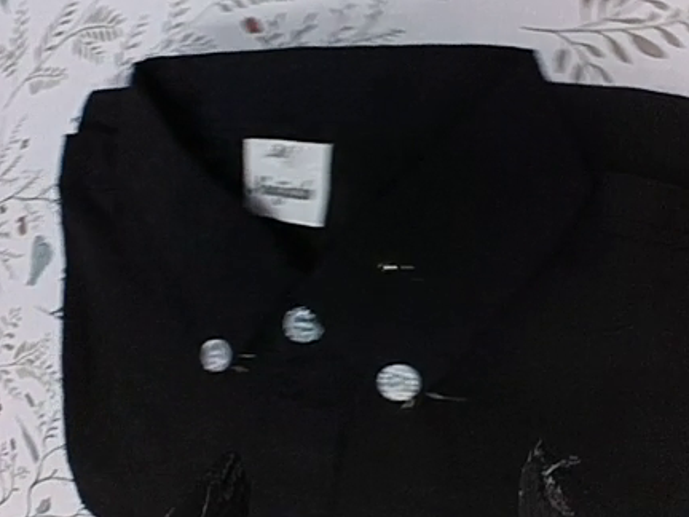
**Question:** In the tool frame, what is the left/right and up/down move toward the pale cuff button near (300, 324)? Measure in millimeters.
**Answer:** left by 25 millimeters, down by 21 millimeters

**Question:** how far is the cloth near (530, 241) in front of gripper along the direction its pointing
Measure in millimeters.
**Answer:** about 64 millimeters

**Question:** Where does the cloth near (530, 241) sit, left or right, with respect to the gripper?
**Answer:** right

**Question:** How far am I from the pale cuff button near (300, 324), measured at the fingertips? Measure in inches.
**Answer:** about 3.2 inches

